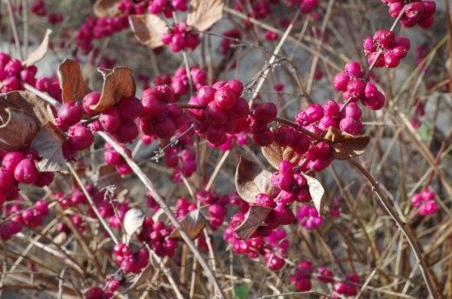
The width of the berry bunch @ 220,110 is 2 cm.
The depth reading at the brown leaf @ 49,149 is 26 cm.
